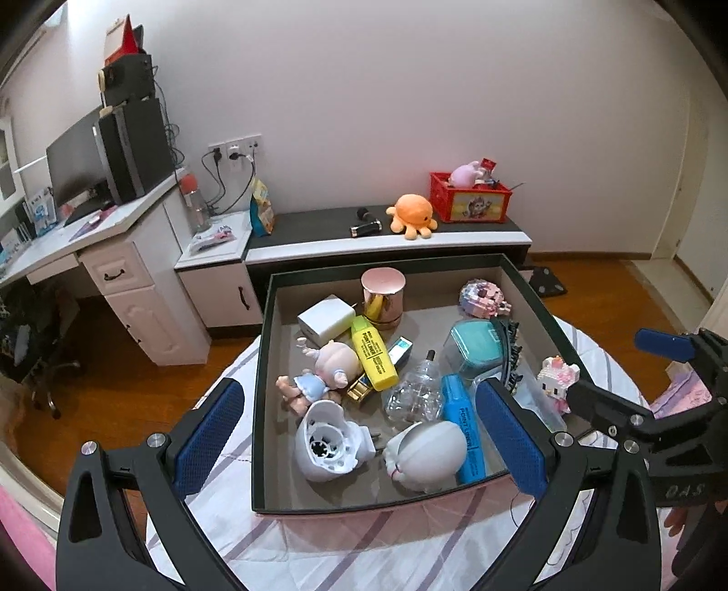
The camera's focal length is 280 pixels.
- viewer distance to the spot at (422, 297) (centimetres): 32.2
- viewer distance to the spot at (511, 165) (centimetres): 115.0
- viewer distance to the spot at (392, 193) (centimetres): 122.6
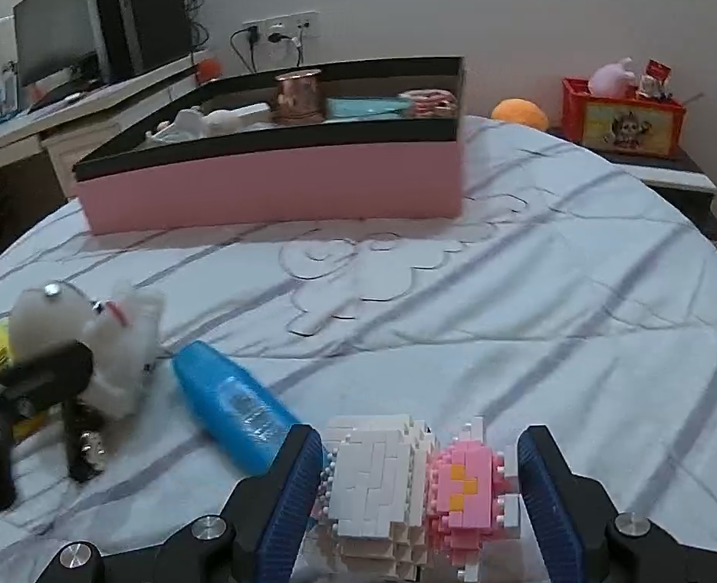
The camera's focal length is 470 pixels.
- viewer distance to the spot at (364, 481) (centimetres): 10.4
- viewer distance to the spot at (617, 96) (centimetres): 103.8
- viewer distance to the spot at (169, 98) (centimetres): 120.8
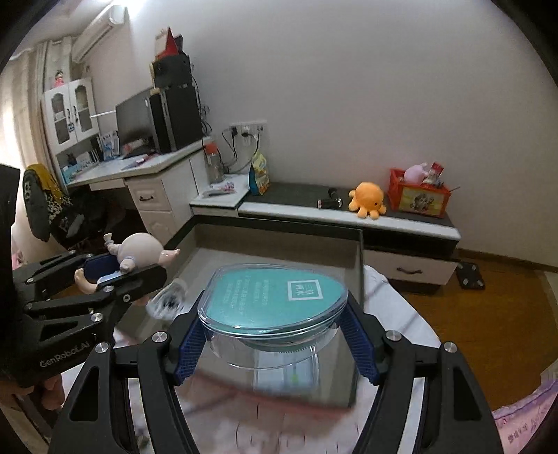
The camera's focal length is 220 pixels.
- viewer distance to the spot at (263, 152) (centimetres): 123.5
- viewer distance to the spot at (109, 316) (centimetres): 7.9
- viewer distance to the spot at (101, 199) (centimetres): 145.6
